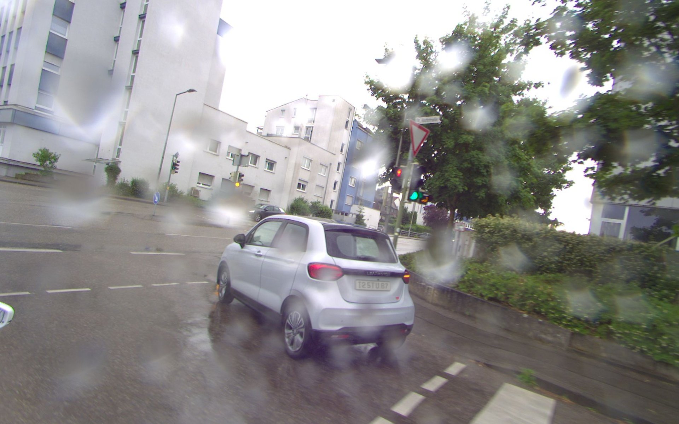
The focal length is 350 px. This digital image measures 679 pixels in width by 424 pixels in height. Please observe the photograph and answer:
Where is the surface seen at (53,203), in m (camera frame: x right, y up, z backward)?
(-12.88, 0.77, -15.65)

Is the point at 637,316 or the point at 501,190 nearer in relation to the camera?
the point at 637,316

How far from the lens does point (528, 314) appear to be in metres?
6.42

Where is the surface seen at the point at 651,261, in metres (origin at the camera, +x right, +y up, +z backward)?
(6.04, -0.74, -6.78)

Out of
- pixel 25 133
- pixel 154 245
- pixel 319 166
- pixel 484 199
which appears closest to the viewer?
pixel 154 245

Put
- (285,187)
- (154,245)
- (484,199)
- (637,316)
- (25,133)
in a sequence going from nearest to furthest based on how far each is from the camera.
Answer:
(637,316), (154,245), (484,199), (25,133), (285,187)

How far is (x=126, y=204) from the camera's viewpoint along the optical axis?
21441 millimetres

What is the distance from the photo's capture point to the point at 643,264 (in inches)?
267

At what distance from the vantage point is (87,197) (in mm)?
20933

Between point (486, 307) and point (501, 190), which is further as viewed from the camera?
point (501, 190)

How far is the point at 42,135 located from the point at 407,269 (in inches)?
1314

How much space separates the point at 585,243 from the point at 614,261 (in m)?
0.59

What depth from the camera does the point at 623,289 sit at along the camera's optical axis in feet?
20.0

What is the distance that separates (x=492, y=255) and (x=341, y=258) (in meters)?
6.67

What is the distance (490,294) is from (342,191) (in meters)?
45.4

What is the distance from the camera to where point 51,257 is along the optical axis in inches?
279

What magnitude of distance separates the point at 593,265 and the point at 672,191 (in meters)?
1.88

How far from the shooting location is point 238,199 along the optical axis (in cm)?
3699

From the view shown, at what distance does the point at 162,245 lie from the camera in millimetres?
11077

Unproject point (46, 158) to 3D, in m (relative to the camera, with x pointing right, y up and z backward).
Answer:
(-20.08, 4.15, -23.82)

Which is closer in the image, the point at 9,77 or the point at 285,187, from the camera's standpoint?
the point at 9,77

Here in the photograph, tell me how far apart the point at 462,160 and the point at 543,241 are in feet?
18.7

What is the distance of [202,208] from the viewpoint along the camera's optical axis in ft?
97.9
